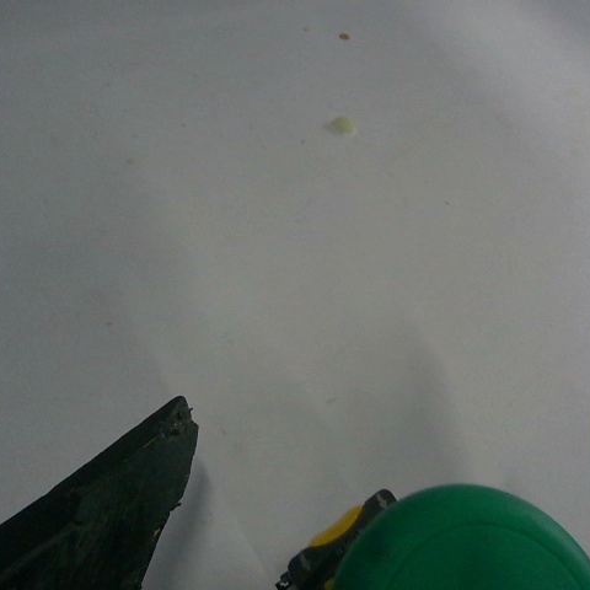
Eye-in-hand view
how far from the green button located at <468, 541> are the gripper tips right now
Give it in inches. 1.4 inches.
